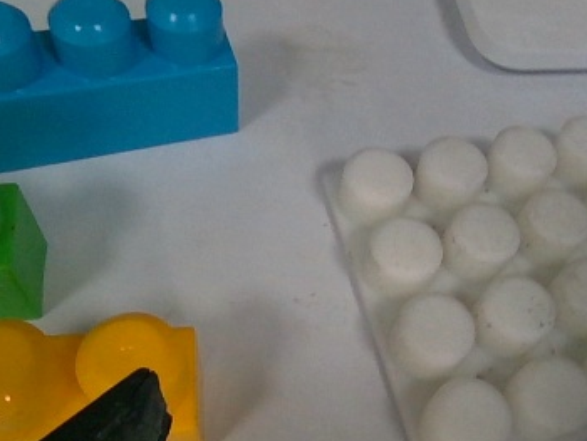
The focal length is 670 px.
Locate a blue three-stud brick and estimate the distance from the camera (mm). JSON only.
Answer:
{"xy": [89, 71], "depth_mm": 247}

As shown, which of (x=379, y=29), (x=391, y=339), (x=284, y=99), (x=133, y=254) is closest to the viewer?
(x=391, y=339)

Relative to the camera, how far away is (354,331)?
0.807 ft

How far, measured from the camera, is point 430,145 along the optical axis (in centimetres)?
26.7

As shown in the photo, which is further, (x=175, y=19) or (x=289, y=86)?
(x=289, y=86)

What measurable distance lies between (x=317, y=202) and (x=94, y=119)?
3.54 inches

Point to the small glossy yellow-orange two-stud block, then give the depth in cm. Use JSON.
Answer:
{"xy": [72, 391], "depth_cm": 18.3}

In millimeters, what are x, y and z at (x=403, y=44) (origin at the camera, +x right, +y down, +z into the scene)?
(56, -88, 338)

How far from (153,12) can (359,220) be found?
105 millimetres

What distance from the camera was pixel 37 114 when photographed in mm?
252

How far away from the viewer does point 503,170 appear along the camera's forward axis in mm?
265

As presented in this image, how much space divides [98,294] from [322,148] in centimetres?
11.1

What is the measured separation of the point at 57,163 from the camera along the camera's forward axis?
10.91 inches

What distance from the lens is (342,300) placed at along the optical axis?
0.830 ft

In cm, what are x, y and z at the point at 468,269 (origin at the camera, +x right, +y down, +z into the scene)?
(6.5, 1.8, 24.2)

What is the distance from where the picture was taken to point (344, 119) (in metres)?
0.304

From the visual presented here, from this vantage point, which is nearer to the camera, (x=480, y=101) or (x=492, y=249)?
(x=492, y=249)

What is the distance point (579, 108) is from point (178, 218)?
20.2 cm

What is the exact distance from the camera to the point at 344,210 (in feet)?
0.868
